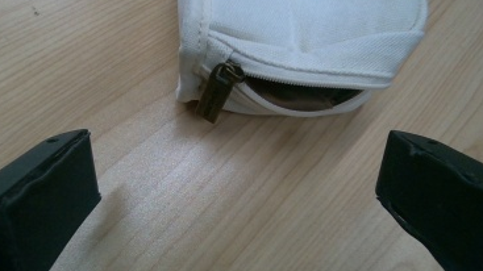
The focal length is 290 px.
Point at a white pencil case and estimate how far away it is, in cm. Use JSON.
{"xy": [292, 48], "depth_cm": 10.8}
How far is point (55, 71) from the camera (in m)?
0.134
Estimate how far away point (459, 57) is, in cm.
17.6
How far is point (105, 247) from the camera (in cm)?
10.6
